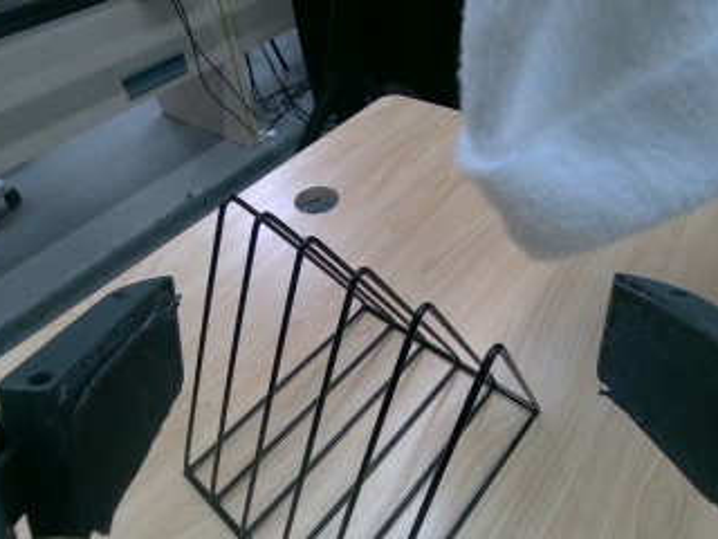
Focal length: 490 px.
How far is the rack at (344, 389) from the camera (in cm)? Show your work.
Actual size ≈ 24.5 cm
Edges: (200, 342), (476, 501)
Apparent size = sqrt((476 - 200)^2 + (501 - 342)^2) = 319 px
Depth = focal length * actual size / apparent size = 490 * 24.5 / 319 = 37.6 cm
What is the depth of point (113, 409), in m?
0.071
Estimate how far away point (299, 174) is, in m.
0.580
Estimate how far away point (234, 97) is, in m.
1.628
